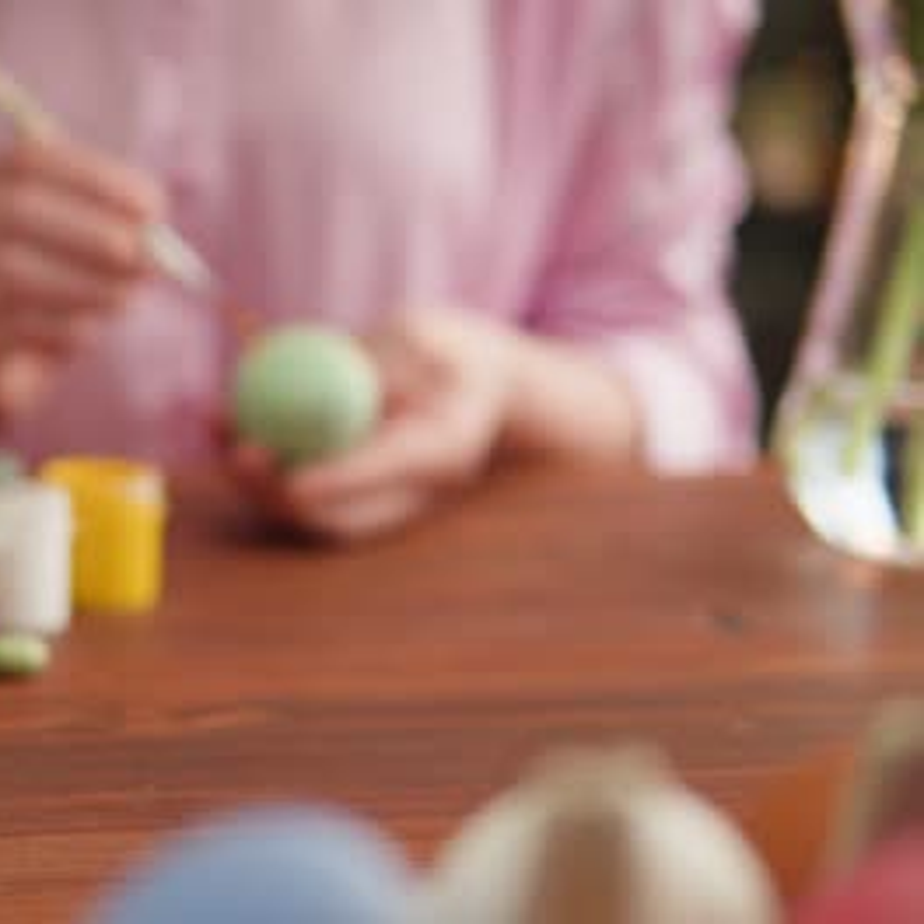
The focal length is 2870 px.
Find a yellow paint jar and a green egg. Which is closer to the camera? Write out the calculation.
Yellow paint jar: pixel (113, 530), depth ≈ 79.0 cm
Green egg: pixel (306, 393), depth ≈ 88.8 cm
Compare the depths: 79.0 < 88.8
Closer: yellow paint jar
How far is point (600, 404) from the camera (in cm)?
107.2
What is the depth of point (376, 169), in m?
1.133
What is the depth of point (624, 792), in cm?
42.5
